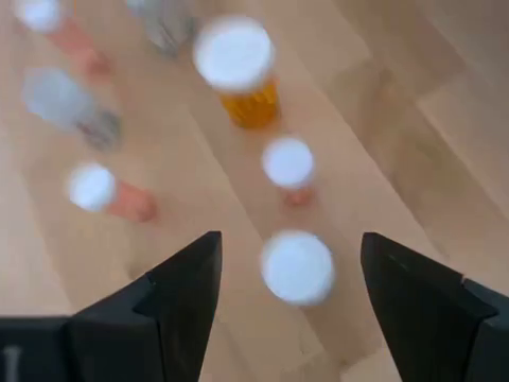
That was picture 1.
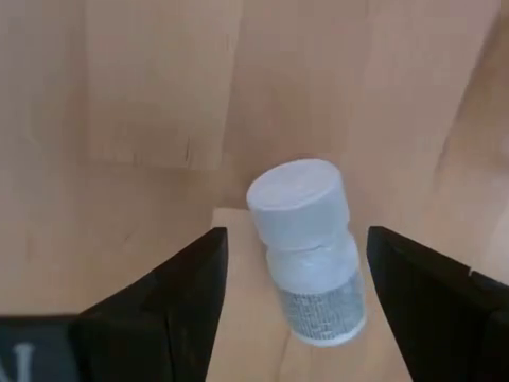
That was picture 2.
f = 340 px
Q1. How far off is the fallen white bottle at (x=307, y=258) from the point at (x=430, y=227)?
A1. 79 millimeters

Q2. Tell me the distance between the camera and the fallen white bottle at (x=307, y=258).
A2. 113 millimeters

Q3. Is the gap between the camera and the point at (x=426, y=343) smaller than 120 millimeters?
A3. yes

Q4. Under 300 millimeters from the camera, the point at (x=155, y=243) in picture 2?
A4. yes

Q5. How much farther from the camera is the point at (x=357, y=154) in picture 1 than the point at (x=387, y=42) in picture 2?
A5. 116 millimeters

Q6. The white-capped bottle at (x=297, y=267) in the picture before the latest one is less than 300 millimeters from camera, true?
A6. yes

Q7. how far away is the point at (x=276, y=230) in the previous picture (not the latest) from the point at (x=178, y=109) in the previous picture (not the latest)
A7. 121 millimeters

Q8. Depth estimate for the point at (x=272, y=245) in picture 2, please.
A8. 116 millimeters

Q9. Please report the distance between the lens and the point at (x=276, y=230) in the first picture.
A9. 233 millimeters

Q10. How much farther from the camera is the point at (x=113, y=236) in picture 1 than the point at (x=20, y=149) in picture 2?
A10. 138 millimeters

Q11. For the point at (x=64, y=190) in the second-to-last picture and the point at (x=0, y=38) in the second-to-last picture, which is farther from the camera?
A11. the point at (x=0, y=38) in the second-to-last picture

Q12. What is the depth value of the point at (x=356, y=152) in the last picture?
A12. 136 millimeters

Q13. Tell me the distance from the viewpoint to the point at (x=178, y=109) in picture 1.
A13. 268 millimeters

